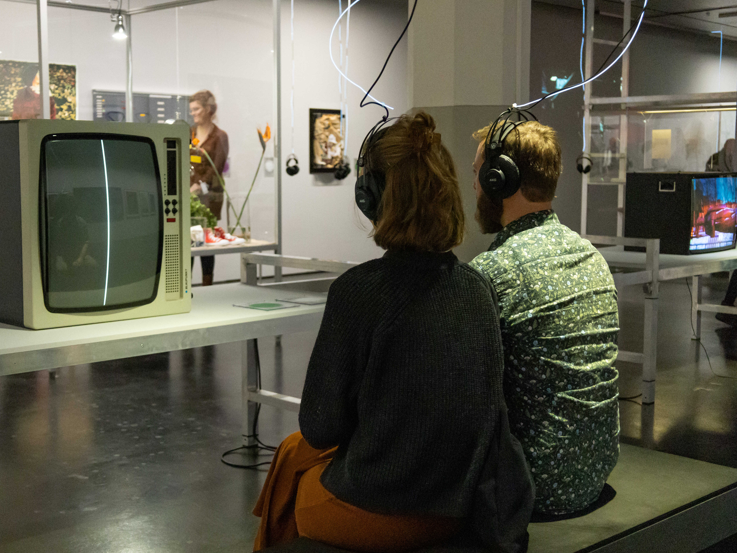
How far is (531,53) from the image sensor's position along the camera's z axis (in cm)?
1064

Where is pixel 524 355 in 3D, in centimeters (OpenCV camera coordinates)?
(33, 17, 181)

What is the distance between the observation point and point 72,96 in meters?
6.60

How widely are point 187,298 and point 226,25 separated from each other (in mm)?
4870

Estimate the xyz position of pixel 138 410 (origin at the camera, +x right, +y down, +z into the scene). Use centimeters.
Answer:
(-114, 66, 423)

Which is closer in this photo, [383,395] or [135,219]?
[383,395]

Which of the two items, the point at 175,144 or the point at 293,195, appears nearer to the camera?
the point at 175,144

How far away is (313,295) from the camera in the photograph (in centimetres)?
302

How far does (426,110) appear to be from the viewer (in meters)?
3.46

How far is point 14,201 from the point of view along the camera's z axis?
2289 millimetres

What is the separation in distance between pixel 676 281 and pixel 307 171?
4323 mm

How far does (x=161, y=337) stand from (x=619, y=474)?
1.27m

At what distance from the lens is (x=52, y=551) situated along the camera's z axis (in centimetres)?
262

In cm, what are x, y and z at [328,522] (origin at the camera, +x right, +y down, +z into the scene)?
(-8, 49, 171)

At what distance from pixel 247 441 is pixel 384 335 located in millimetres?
2255

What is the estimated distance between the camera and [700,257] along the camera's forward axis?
4830 millimetres

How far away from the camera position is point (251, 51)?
6.87 metres

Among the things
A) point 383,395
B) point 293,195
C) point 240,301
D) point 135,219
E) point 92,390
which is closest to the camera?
point 383,395

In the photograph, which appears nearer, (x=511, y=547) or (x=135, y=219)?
(x=511, y=547)

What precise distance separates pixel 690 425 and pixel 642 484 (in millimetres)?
2085

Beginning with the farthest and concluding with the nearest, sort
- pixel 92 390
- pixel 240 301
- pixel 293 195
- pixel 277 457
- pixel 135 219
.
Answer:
pixel 293 195 → pixel 92 390 → pixel 240 301 → pixel 135 219 → pixel 277 457

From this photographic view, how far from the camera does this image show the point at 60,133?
7.46 feet

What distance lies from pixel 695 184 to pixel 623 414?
138 cm
